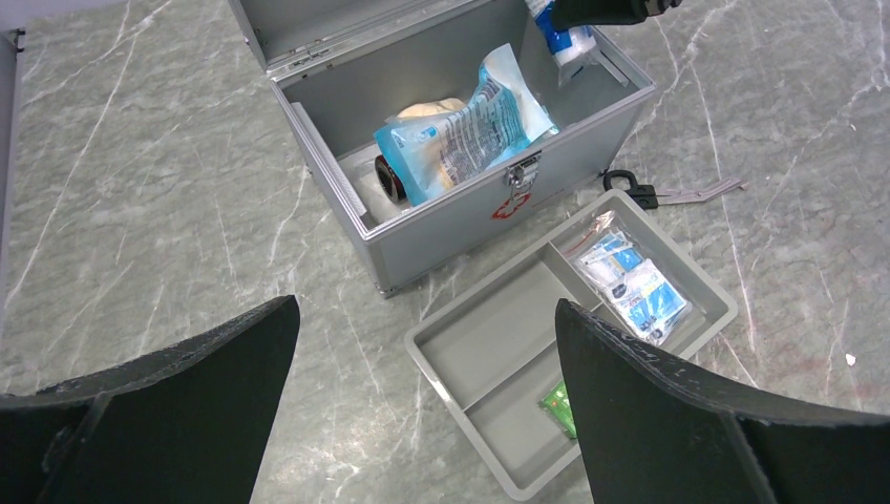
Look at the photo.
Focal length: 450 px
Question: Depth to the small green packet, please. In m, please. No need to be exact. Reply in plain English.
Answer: The small green packet has a depth from the camera of 0.34 metres.

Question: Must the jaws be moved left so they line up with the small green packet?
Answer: No.

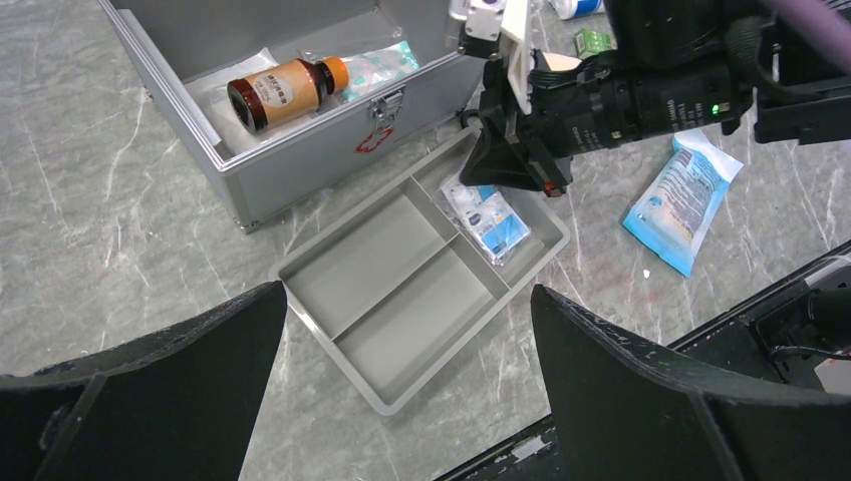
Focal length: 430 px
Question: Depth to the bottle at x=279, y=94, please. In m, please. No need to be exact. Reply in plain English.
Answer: The bottle at x=279, y=94 has a depth from the camera of 0.35 metres.

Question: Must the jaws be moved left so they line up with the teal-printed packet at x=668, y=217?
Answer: No.

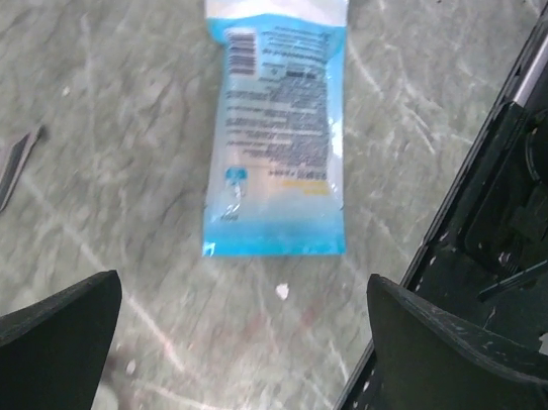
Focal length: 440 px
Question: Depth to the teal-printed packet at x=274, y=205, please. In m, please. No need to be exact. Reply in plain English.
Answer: The teal-printed packet has a depth from the camera of 0.28 metres.

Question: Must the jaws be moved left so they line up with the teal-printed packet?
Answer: No.

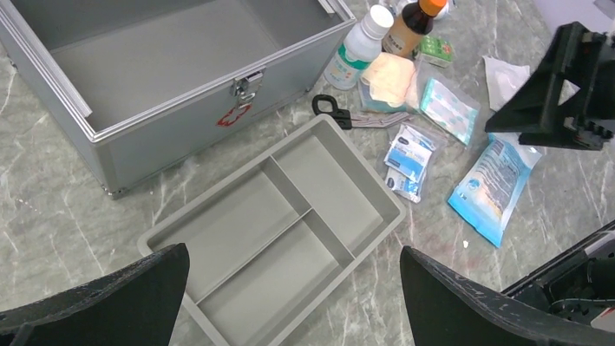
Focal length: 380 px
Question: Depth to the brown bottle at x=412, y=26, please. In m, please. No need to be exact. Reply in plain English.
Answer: The brown bottle at x=412, y=26 has a depth from the camera of 0.46 metres.

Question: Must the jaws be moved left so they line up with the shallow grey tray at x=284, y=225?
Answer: Yes.

